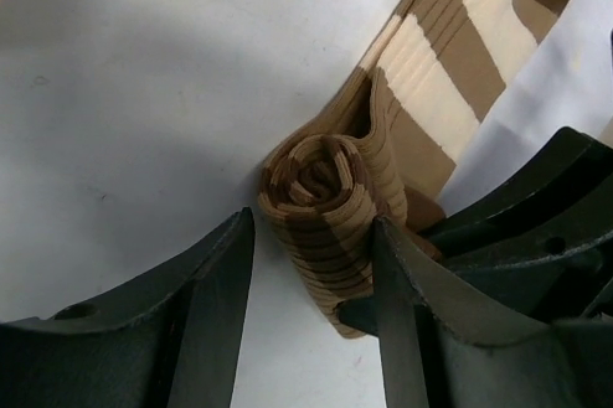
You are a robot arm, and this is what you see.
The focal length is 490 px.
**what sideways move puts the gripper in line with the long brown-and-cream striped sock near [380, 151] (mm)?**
Right 23 mm

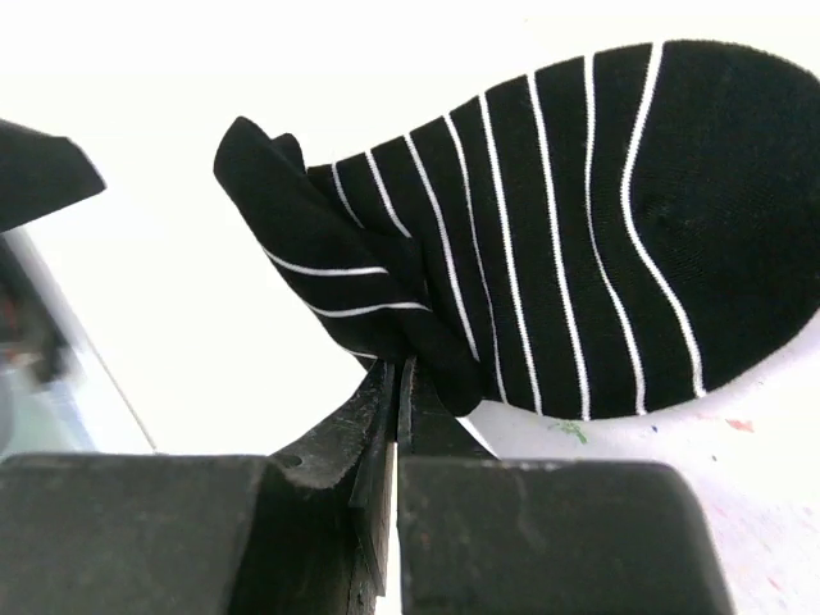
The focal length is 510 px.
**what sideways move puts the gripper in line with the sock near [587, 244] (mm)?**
Right 44 mm

